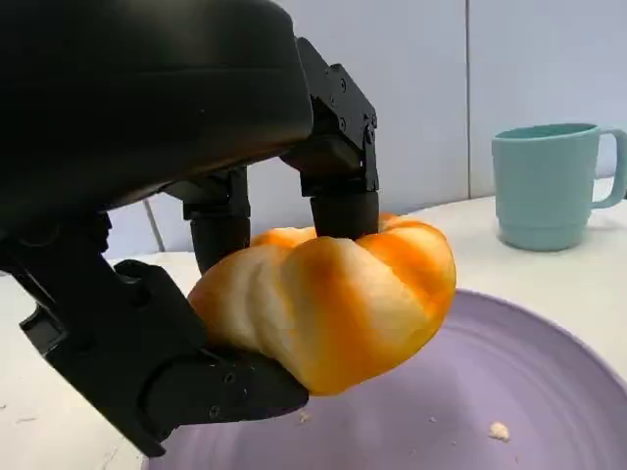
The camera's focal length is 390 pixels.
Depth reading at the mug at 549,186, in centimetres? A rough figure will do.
~28 centimeters
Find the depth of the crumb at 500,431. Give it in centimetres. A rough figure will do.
~16 centimeters
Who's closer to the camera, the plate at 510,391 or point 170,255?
The plate at 510,391
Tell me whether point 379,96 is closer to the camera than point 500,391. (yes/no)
No
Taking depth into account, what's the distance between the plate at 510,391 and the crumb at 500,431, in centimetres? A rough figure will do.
~2 centimeters
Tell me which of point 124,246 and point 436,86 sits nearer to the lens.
Point 436,86
